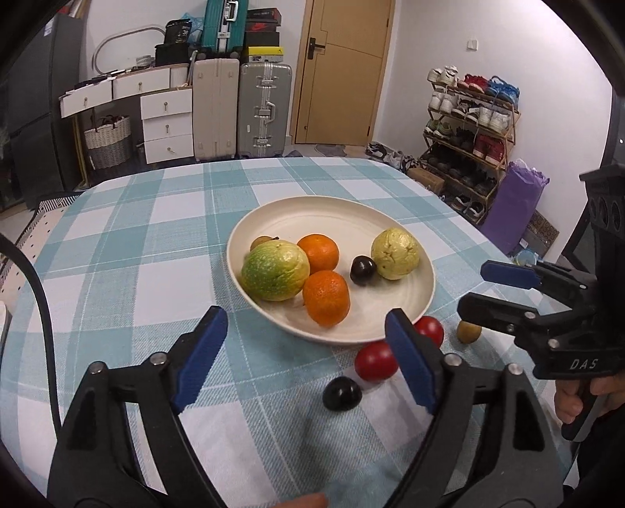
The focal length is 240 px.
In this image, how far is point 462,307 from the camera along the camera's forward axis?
0.12 m

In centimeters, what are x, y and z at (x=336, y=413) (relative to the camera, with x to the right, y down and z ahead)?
(2.0, 11.0, 12.8)

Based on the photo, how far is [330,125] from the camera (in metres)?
2.46

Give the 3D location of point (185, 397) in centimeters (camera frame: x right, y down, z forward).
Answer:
(-4.1, 5.1, 6.1)

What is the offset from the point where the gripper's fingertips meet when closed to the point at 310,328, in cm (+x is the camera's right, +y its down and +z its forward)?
(0.3, 2.8, 4.6)

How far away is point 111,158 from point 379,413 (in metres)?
1.94

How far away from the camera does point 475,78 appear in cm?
114.4

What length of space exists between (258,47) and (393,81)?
1783 mm

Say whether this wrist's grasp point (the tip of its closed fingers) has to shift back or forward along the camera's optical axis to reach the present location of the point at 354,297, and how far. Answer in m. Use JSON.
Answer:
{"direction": "forward", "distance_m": 0.077}

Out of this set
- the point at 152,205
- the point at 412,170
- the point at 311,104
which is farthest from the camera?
the point at 311,104

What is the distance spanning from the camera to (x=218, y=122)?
1452 millimetres

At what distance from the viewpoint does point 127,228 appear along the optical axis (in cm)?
24.6

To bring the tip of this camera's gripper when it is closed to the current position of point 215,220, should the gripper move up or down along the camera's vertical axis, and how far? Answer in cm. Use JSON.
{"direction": "up", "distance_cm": 6.5}

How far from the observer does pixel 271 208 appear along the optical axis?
27.0cm

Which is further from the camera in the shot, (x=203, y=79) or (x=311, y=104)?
(x=311, y=104)

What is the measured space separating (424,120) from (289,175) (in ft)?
7.73

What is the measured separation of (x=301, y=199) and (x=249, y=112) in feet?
5.00

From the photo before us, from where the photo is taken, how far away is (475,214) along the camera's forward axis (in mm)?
1376

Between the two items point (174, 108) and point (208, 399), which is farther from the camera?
point (174, 108)

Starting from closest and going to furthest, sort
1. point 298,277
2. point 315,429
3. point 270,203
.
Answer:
point 315,429, point 298,277, point 270,203

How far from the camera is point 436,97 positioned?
1463mm

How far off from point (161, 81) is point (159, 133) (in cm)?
38.1

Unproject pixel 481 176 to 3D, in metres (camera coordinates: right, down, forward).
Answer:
(1.304, -0.509, 1.381)

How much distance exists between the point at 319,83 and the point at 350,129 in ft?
2.32

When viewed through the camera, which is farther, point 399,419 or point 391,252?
point 391,252

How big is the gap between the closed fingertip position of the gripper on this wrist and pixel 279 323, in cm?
3.0

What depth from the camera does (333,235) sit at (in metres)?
0.27
